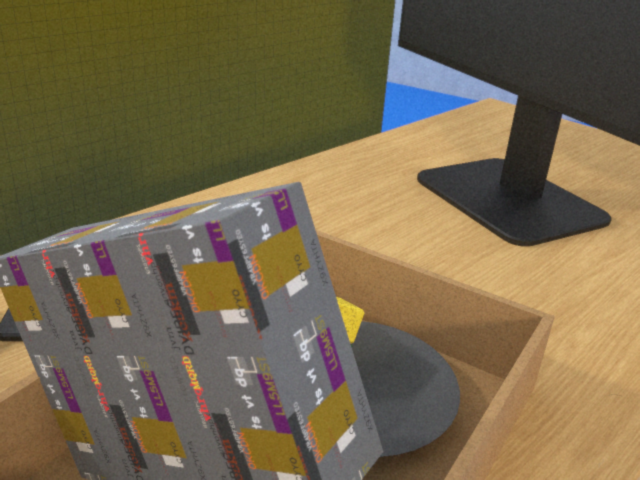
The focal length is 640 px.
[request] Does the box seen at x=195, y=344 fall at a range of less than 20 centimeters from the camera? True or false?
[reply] false
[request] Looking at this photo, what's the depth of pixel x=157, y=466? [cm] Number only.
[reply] 37.0
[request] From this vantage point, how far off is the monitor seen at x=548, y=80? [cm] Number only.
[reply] 76.0
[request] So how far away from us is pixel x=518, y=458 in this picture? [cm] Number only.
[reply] 47.2
